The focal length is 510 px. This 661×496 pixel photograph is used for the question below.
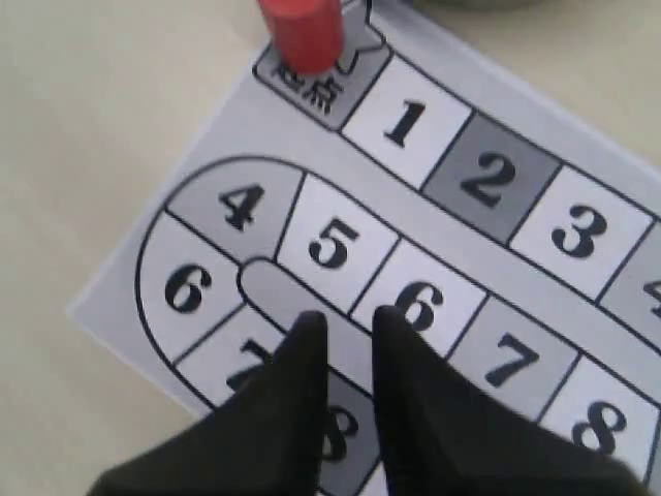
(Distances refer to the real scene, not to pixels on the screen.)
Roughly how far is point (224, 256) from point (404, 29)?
0.14m

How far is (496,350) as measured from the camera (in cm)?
22.9

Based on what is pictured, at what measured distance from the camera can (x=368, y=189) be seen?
23.9cm

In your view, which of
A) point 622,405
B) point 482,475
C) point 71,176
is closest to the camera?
point 482,475

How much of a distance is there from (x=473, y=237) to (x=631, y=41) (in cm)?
11.7

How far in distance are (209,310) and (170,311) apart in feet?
0.06

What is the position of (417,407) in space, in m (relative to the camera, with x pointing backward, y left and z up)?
(-0.073, -0.013, -0.026)

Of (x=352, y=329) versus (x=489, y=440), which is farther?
(x=352, y=329)

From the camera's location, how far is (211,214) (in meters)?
0.24

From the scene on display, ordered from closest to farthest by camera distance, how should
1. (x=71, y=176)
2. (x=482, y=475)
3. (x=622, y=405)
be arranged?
1. (x=482, y=475)
2. (x=622, y=405)
3. (x=71, y=176)

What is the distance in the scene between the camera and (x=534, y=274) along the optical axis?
231mm

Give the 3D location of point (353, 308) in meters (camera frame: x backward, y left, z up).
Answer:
(-0.235, -0.011, -0.037)

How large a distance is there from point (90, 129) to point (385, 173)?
14.5 centimetres

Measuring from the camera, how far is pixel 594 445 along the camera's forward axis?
0.22m

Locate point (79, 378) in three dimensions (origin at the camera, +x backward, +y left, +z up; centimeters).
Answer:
(-24.0, 11.7, -7.1)

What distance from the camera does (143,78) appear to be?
0.25m

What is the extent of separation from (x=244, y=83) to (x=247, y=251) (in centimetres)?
8.2

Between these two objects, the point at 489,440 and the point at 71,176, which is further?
the point at 71,176

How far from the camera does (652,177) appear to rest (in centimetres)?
23.1

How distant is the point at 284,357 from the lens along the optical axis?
92 mm

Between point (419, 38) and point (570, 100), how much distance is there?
0.07 metres

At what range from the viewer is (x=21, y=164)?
25.2 centimetres
